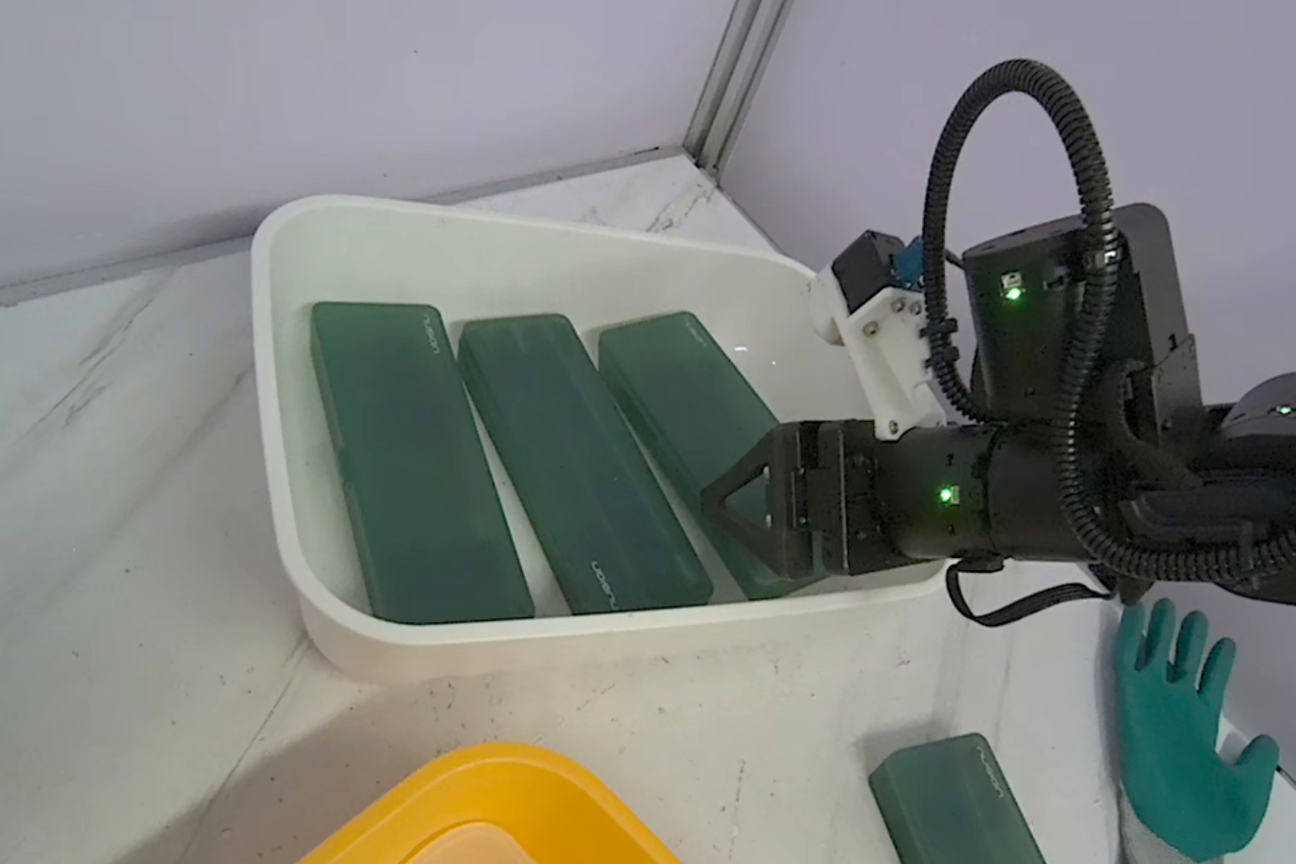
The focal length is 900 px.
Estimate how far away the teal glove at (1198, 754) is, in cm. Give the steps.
Actual span ~ 16.7 cm
Endpoints: (1188, 615), (1207, 860)
Span in the image = sqrt((1207 - 1188)**2 + (860 - 615)**2) = 246 px
Depth = focal length * actual span / span in the image = 900 * 16.7 / 246 = 61.1 cm
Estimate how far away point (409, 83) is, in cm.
55.1
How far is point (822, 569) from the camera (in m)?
0.411
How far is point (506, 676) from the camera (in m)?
0.436
